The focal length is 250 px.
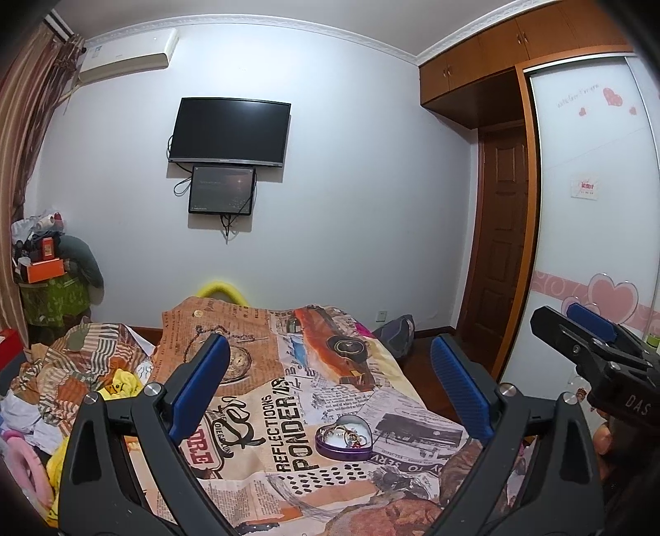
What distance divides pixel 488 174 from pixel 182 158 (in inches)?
91.42

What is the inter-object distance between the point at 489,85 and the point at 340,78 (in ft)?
3.433

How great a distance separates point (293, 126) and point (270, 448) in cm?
164.1

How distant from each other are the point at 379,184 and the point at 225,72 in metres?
1.351

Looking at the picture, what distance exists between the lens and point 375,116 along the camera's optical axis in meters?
1.599

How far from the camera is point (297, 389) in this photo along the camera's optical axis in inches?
21.36

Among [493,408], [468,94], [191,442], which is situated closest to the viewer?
[493,408]

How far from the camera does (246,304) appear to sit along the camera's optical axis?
5.122 ft

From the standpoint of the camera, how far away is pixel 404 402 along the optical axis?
19.03 inches

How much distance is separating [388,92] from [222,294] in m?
1.892

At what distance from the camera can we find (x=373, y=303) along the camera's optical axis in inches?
74.95

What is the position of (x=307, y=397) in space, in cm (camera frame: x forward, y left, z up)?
(48.0, 4.8, -27.7)

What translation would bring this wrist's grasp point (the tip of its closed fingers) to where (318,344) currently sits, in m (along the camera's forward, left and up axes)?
(0.753, 0.043, -0.247)

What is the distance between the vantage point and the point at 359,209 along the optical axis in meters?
1.702

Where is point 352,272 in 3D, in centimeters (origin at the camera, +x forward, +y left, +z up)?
(178.7, -15.4, -4.6)

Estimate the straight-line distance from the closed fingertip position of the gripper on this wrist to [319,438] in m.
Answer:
0.339

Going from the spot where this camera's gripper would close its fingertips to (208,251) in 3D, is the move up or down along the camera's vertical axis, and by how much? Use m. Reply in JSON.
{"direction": "up", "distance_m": 0.121}

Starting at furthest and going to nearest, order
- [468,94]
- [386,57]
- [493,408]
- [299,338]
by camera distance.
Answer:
[386,57], [468,94], [299,338], [493,408]

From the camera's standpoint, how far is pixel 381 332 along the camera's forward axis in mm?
1725

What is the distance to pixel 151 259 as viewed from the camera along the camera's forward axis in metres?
1.303

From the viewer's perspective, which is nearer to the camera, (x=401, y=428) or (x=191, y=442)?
(x=191, y=442)

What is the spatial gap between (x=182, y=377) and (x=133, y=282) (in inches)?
67.71

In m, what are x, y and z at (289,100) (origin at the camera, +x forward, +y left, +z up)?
(1.392, 0.268, 1.084)

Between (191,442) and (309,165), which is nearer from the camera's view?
(191,442)

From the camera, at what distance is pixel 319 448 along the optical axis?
0.342m

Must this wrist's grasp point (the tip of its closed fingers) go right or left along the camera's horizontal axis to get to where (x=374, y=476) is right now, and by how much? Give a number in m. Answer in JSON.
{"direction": "right", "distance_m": 0.068}

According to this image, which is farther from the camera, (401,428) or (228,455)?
(401,428)
